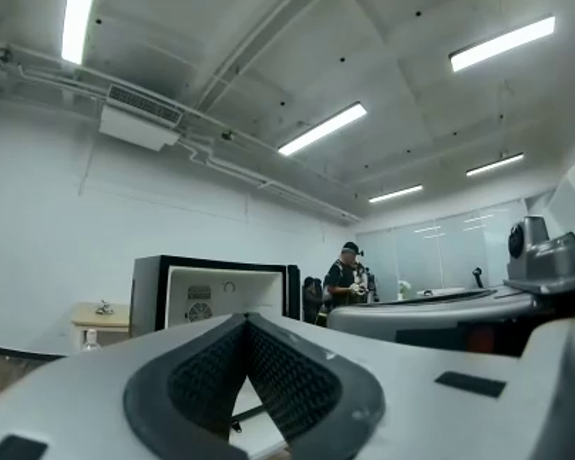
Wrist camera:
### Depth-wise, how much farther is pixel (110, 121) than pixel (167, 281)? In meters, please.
1.3 meters

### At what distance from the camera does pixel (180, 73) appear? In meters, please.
1.8 meters

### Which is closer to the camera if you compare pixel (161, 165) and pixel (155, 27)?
Pixel (155, 27)

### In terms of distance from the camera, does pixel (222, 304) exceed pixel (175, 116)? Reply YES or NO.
NO

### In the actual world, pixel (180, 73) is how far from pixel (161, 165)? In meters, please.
1.2 meters

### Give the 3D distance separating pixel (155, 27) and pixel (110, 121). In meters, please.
1.1 meters

